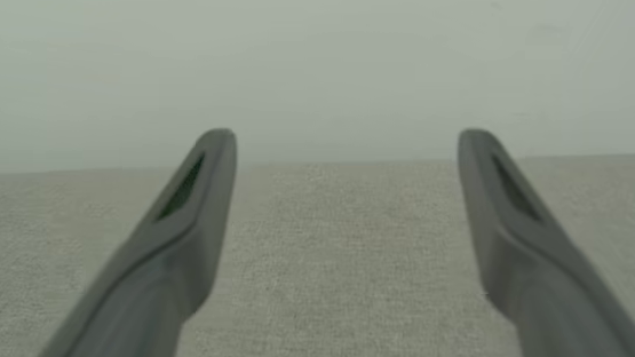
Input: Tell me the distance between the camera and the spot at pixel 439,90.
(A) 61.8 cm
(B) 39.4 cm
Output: A
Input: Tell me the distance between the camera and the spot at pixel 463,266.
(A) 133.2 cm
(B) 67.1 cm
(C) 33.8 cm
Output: C
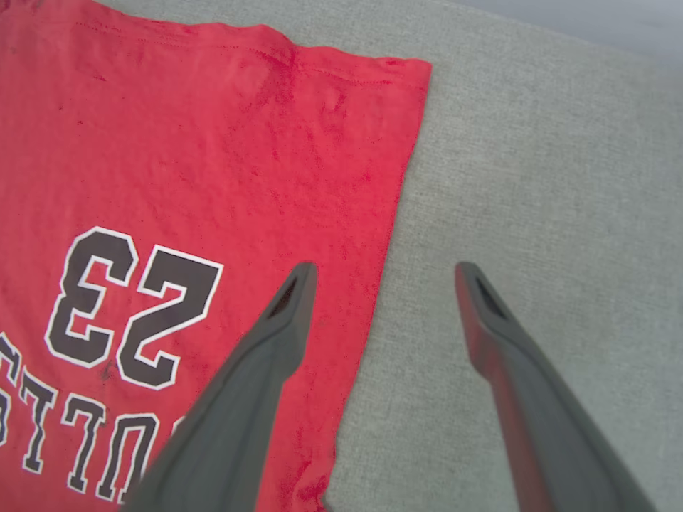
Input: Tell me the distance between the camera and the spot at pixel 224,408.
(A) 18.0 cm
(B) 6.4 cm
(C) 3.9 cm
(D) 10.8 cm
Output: B
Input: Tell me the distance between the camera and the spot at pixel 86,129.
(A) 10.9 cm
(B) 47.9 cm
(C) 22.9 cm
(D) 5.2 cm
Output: C
